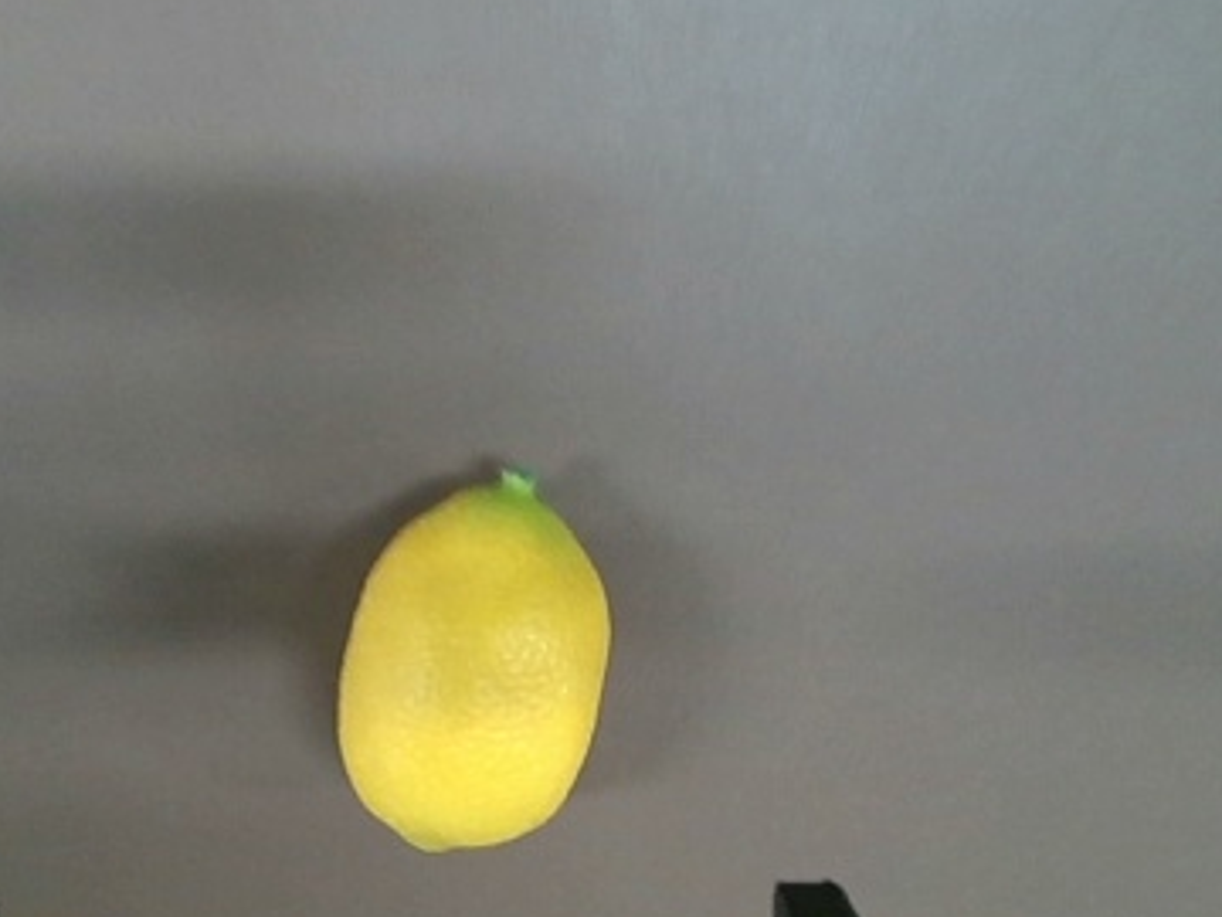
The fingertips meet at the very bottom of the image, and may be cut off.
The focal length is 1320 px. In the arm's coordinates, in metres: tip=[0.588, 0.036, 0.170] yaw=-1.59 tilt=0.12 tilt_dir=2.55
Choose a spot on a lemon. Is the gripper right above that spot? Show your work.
Lemon: at (480, 640)
Going straight down, the gripper lands at: (457, 583)
Gap right in the picture ≈ 0.005 m
Gap up in the picture ≈ -0.011 m
Picture right, in the arm's axes = (cos(yaw), sin(yaw)) = (cos(-1.59), sin(-1.59)) = (-0.019, -1.000)
Picture up, in the arm's axes = (-sin(yaw), cos(yaw)) = (1.000, -0.019)
Move = gap right · picture right + gap up · picture up = 0.005 · (-0.019, -1.000) + (-0.011) · (1.000, -0.019) = (-0.011, -0.005) m
Goal = tip + move = (0.588, 0.036) + (-0.011, -0.005) = (0.577, 0.031) m
Distance to move = √((-0.011)² + (-0.005)²) = 0.012 m
Lined up (within 0.02 m)? 0.012 < 0.02, so yes
